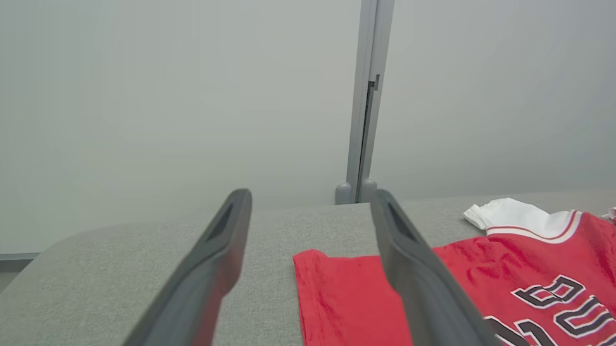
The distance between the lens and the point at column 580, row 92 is 73.5 centimeters.
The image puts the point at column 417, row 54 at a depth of 66.5 centimeters.
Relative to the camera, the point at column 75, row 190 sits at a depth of 75.1 centimeters.
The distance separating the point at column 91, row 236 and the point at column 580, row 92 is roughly 107.6 centimeters.
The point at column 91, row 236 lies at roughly 45.4 centimeters from the camera.
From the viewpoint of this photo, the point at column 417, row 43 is 65.4 centimeters away.
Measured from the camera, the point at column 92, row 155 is 71.2 centimeters away.
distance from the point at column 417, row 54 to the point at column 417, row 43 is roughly 2.2 centimeters
